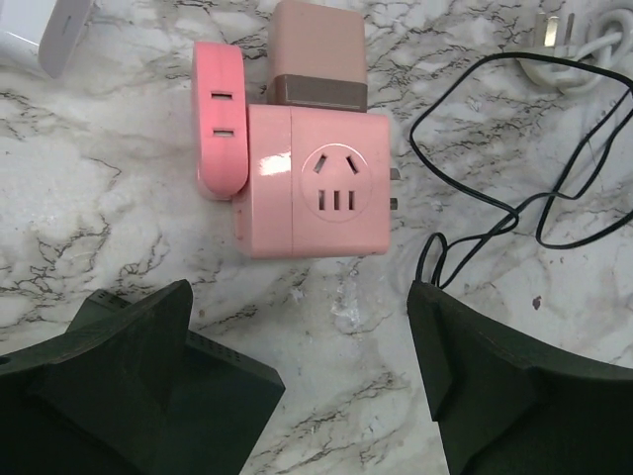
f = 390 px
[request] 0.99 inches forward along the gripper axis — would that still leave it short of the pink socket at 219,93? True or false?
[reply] True.
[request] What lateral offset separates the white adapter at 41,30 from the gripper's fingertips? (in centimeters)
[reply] With respect to the gripper tips, the lateral displacement of the white adapter at 41,30 is 9.1 centimeters left.
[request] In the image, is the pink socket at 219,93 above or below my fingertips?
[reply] The pink socket at 219,93 appears above the fingertips in the image.
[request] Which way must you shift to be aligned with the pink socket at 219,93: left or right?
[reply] To grasp the pink socket at 219,93, the jaws have to slide left.
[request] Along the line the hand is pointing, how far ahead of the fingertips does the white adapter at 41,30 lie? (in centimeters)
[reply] Ignoring sideways offset, the white adapter at 41,30 is ahead of the fingertips along the gripper's pointing direction by 6.2 centimeters.
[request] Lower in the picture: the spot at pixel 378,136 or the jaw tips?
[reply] The jaw tips are lower in the picture.
